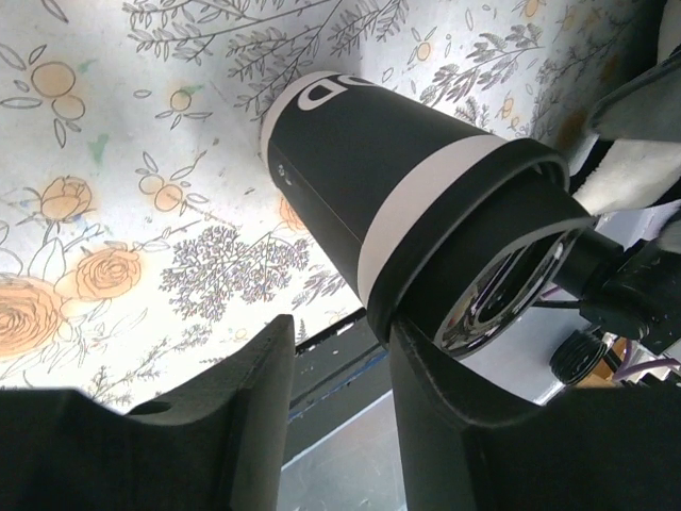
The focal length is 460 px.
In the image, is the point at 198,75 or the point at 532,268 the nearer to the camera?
the point at 532,268

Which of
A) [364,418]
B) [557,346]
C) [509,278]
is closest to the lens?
[509,278]

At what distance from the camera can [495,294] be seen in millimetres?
148

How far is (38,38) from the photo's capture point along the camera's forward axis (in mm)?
147

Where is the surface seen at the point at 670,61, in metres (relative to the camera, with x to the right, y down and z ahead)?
(0.116, -0.068, 0.157)

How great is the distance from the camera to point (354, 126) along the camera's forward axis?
163 mm

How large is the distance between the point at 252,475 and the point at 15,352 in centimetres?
16.0

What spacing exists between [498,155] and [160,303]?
0.571 feet

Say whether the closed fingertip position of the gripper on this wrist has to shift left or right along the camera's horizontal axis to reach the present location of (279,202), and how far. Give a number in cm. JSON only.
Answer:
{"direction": "left", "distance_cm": 3.3}

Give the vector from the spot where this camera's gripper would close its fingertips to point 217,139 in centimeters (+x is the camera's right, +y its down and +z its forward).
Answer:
(-5.4, -7.1, 5.1)

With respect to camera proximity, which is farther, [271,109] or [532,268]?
[271,109]

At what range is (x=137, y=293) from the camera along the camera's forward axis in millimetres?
216

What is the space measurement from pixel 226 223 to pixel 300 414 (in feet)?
0.624

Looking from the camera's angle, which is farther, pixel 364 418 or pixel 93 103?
pixel 364 418

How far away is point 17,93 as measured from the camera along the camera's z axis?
0.151m

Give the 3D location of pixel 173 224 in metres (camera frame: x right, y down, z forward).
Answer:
(-0.075, -0.014, 0.209)

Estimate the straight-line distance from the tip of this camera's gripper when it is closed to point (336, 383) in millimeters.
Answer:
231

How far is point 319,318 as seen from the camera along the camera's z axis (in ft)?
1.020

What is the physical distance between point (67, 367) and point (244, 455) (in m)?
0.173

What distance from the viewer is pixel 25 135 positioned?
0.517ft

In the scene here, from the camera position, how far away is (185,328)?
0.804ft

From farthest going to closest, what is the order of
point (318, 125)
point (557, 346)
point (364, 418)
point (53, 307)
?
1. point (557, 346)
2. point (364, 418)
3. point (53, 307)
4. point (318, 125)

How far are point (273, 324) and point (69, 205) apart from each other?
104 mm

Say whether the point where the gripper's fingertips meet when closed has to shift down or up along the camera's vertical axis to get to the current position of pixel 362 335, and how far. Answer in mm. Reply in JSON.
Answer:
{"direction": "down", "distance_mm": 42}

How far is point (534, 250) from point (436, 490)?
0.093 metres

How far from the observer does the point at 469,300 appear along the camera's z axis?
0.134 metres

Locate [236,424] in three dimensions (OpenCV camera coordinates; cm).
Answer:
(-1.8, 2.9, 7.8)
